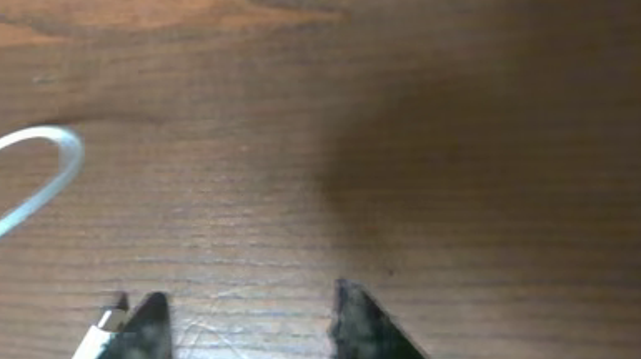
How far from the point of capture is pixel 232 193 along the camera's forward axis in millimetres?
180

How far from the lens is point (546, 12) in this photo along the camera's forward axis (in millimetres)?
181

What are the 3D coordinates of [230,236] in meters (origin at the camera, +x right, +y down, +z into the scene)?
(-0.030, 0.019, 0.179)

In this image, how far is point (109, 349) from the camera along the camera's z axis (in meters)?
0.072

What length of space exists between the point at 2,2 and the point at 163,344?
177 mm

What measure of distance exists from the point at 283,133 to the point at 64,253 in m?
0.088

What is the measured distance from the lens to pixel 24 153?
0.186m

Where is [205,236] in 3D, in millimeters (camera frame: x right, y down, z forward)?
(-39, 19, 179)

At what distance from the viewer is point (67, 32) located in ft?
0.624

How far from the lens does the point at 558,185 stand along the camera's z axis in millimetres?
175

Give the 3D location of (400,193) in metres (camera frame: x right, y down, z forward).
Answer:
(0.024, 0.004, 0.177)

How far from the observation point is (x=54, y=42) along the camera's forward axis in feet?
0.624

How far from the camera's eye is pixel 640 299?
170 millimetres

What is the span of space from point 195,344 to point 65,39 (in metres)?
0.121

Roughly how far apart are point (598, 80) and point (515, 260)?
0.061 metres

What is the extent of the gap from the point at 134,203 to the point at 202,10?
73mm

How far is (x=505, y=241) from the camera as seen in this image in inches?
6.84

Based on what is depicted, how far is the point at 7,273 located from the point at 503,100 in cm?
17.9
